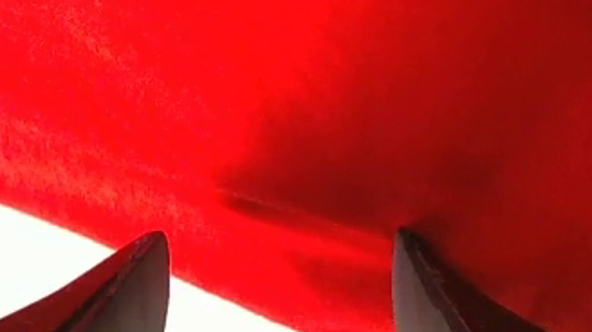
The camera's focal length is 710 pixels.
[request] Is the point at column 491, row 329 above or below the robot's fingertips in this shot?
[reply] below
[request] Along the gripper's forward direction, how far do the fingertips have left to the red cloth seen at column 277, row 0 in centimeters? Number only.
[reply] 1.2
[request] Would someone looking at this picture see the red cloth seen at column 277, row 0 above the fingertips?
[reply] yes
